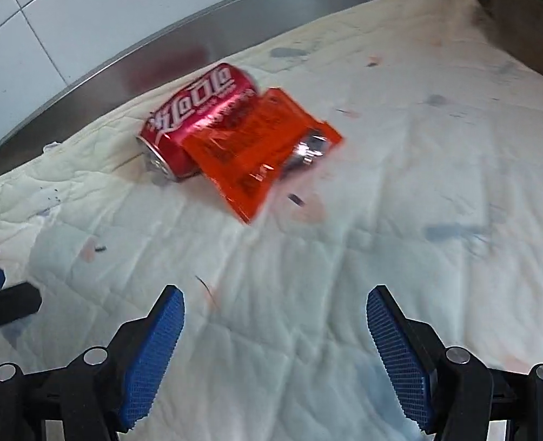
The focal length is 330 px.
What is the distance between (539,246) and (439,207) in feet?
0.254

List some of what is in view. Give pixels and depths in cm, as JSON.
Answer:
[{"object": "can", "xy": [195, 117], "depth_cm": 26.1}]

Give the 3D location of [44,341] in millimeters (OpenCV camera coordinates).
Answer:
(-198, 108, 229)

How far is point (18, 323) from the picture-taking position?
9.59 inches

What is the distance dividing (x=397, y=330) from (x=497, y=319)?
0.109m

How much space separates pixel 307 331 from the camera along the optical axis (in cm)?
18.6

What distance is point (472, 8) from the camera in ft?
1.149

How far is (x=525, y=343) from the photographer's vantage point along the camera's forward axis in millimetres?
136

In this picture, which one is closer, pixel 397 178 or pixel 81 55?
pixel 397 178

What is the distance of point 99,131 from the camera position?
29.5 centimetres

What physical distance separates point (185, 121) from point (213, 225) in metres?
0.089

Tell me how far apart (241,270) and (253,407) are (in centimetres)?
9.3

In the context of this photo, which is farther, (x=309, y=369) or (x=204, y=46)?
(x=204, y=46)

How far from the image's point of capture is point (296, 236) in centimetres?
22.9

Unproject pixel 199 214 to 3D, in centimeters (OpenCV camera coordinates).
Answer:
(-5.9, -0.4, 26.9)

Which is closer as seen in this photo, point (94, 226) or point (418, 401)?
point (418, 401)

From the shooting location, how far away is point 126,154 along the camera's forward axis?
0.324 metres

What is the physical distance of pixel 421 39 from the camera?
1.137ft
